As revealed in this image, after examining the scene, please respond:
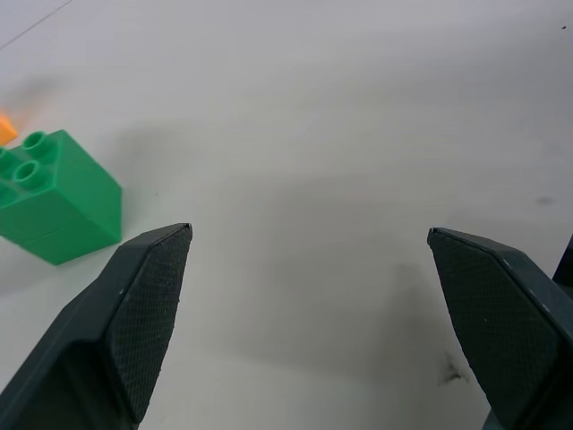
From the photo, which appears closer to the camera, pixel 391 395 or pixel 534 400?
pixel 534 400

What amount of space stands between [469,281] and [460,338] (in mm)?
14

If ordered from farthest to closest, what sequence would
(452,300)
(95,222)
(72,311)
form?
(95,222) → (452,300) → (72,311)

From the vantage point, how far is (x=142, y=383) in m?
0.067

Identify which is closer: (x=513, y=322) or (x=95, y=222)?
(x=513, y=322)

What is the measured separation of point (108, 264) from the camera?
6.9 centimetres

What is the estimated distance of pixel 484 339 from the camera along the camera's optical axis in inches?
2.92

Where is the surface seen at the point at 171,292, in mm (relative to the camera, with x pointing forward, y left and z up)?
(84, 27, -18)

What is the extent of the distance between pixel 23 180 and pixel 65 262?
0.151ft

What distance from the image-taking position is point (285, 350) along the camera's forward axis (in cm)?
10.5

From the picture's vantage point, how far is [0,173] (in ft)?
0.448

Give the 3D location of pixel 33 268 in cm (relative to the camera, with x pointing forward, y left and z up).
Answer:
(16.0, 11.6, -2.4)

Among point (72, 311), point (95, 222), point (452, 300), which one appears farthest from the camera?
point (95, 222)

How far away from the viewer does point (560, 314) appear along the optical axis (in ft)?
0.192

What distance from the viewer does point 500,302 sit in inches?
2.73

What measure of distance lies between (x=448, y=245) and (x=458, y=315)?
1.7 cm

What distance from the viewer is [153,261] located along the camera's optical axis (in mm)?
73

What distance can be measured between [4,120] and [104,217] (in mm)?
147

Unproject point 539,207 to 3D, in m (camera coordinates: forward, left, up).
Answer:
(0.114, -0.083, 0.003)

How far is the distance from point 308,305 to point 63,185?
0.099 m

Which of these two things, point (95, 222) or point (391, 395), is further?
point (95, 222)

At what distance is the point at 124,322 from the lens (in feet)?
0.200
